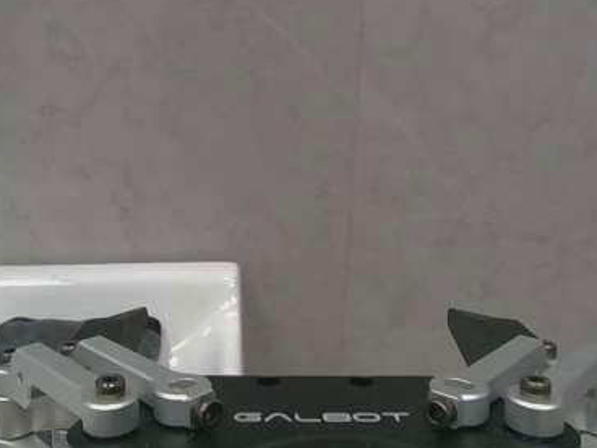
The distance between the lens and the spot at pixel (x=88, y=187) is 427 mm.
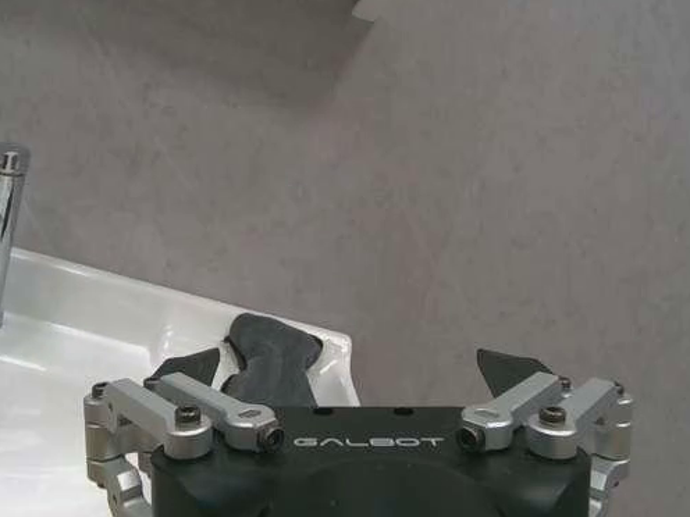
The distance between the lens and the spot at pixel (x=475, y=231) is 688 mm.
